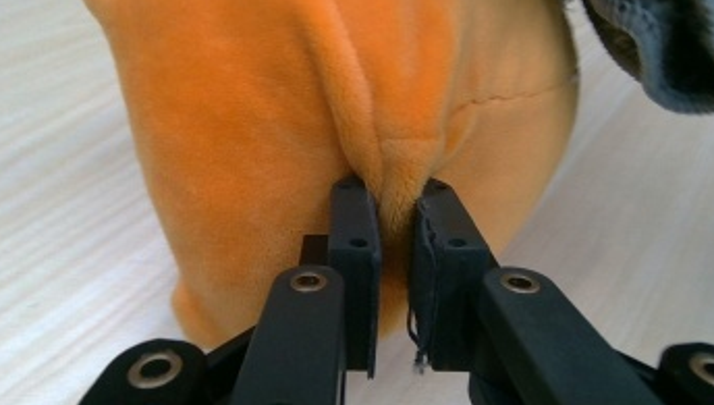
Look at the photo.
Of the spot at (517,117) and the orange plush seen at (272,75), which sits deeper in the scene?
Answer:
The spot at (517,117).
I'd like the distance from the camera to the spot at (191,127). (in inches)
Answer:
3.8 in.
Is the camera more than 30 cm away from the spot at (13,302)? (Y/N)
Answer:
N.
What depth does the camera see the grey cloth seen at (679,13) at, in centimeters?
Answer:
9.9 cm.
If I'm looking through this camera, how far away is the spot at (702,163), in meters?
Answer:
0.237 m.
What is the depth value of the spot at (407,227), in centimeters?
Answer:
9.9 cm.
